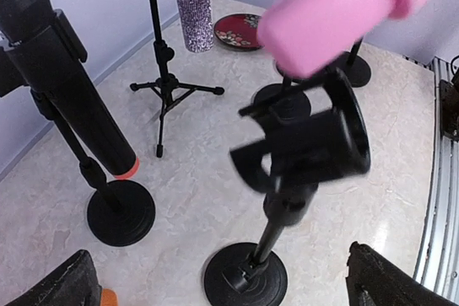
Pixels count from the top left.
Input: Which side of centre, left or right, is the only one the black round-foot stand seen at x=119, y=228 is absent from?
Output: right
Input: With the gripper at the image centre, which of its sides is more likely to bump the black round-foot stand seen at x=119, y=228, right or left?
Output: left
